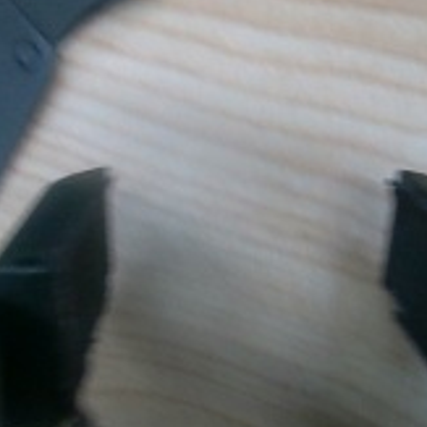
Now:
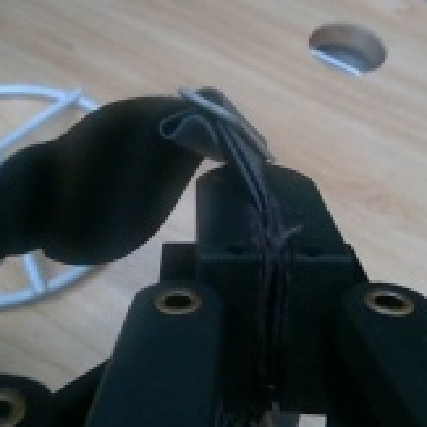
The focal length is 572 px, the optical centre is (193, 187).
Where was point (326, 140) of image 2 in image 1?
out of view
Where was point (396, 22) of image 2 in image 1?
out of view
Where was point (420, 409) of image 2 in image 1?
on the gripper
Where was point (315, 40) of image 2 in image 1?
out of view
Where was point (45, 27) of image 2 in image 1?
out of view
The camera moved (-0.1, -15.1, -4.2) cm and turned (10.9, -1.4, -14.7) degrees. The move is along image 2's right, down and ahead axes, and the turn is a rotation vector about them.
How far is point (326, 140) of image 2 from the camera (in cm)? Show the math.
Match in image 1: out of view, so can't triangulate
Depth ≈ 31.6 cm
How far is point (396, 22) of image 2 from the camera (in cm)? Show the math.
Match in image 1: out of view, so can't triangulate
Depth ≈ 38.5 cm
